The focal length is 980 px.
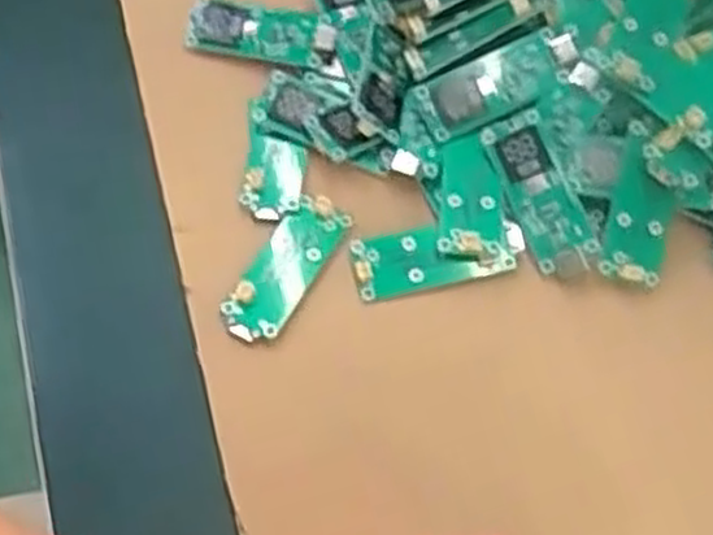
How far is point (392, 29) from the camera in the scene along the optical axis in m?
0.325

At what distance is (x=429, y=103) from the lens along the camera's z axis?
0.308 m

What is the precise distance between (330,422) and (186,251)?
0.069m

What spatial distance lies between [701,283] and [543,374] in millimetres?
55

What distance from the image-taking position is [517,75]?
12.07 inches

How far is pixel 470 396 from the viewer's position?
0.991 feet

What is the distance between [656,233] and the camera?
0.290 meters

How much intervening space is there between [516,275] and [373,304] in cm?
4.4

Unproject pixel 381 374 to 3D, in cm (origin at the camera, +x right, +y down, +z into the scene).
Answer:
(0.8, 3.3, 29.9)

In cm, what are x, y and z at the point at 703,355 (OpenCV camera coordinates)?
(10.5, 2.7, 29.3)

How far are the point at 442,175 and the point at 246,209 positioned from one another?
0.204 ft

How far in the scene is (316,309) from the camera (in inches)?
11.51

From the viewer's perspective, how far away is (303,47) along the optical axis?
32.4cm

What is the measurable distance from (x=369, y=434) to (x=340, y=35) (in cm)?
13.0

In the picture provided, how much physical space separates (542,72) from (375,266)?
0.082 m

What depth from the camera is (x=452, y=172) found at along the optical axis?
0.306m

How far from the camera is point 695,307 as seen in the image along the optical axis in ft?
0.961

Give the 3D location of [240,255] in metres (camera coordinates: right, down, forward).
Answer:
(-0.036, -0.004, 0.303)
